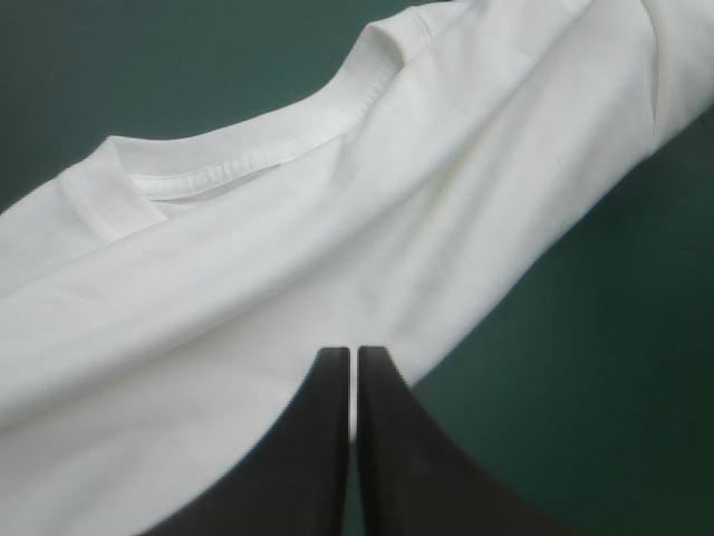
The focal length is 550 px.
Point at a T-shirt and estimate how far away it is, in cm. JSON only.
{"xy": [180, 274], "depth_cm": 23.2}
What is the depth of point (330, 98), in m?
0.265
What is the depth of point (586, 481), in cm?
25.4
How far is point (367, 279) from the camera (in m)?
0.253
